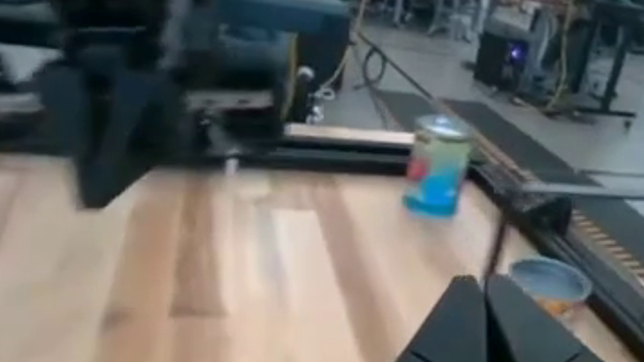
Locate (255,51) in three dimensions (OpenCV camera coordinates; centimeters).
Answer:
(-3.6, -7.4, 35.0)

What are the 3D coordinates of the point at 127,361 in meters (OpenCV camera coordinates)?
(-0.123, 0.116, 0.396)

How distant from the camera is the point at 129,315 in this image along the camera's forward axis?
1.446ft

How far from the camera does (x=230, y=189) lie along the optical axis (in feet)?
2.17

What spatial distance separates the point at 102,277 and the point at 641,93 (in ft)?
17.31

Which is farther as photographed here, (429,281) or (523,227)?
(523,227)

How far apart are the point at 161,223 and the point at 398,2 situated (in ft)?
15.70

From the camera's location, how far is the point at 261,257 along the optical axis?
532 millimetres

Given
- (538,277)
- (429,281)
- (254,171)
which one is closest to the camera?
(538,277)

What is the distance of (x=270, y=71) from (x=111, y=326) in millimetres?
212

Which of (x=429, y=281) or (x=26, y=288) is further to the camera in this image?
(x=429, y=281)

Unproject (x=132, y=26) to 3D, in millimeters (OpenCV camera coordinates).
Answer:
(-102, -84, 345)

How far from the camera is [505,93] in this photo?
193.76 inches

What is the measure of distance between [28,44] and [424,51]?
4.38 meters

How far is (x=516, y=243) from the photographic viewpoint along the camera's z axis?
617 mm

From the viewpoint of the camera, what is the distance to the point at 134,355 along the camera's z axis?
400 mm

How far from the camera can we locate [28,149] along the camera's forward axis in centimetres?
68.0

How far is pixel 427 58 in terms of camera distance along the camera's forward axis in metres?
5.08

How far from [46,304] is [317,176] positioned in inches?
13.81

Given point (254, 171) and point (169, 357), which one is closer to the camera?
point (169, 357)

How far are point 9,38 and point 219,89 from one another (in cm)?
89.2

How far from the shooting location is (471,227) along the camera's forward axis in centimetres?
64.2

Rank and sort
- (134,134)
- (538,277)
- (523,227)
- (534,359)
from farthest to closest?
(523,227)
(538,277)
(134,134)
(534,359)
